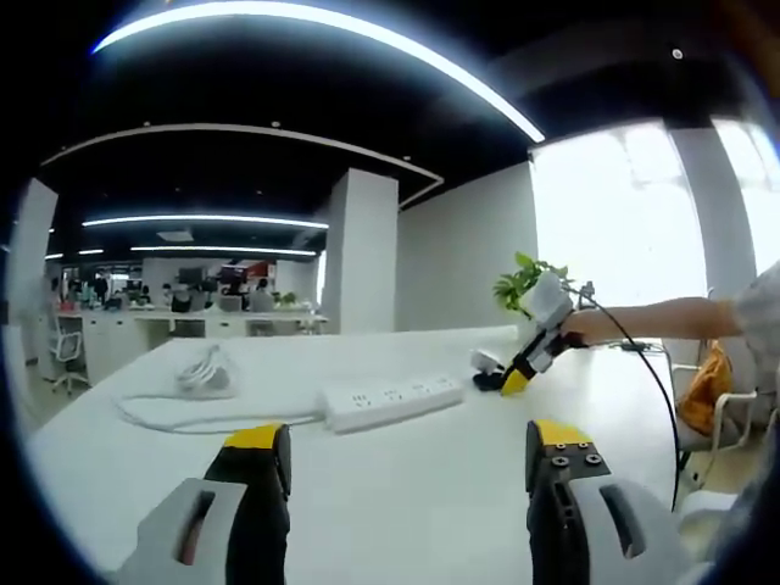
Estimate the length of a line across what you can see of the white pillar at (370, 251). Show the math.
True span ~ 84.2 cm
Endpoints: (327, 250), (395, 252)
Span in the image = sqrt((395 - 327)**2 + (252 - 250)**2) = 68 px
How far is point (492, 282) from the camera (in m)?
2.797
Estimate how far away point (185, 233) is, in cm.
373.9
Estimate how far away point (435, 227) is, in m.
3.612
